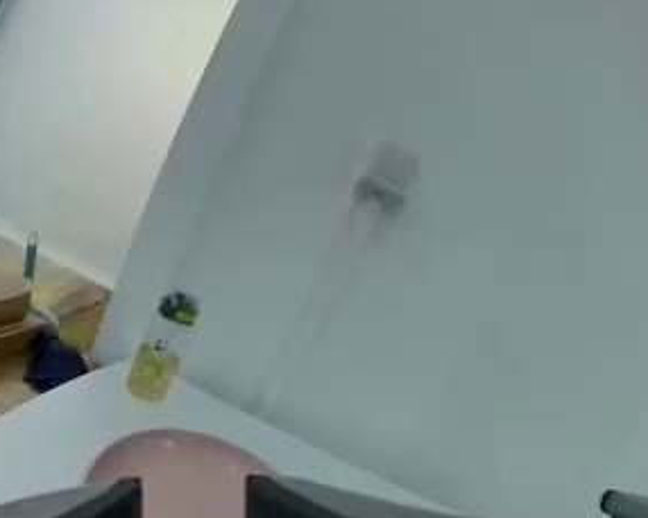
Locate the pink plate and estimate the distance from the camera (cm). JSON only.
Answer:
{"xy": [186, 501], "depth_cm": 29.2}

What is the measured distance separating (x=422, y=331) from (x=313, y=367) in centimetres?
21.9

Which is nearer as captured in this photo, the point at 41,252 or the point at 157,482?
the point at 157,482

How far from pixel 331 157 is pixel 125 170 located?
1.905ft

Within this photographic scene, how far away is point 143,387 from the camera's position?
42.9 centimetres

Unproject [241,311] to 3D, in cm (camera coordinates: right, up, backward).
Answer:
(-14.6, -9.3, -60.4)

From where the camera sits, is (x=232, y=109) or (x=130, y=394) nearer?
(x=130, y=394)

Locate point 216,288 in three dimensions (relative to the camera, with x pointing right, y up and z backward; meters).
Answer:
(-0.190, -0.051, -0.593)

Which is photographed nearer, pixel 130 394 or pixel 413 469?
pixel 130 394

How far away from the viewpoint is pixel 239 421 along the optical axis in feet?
1.767

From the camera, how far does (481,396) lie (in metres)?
0.708

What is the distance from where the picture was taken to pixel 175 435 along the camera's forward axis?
340mm

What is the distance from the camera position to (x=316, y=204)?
620mm

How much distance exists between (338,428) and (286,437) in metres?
0.122

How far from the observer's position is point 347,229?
635 millimetres

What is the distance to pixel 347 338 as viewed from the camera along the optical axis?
0.646 metres

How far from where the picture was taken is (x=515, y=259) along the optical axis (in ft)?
2.305

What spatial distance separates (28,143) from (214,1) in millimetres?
690
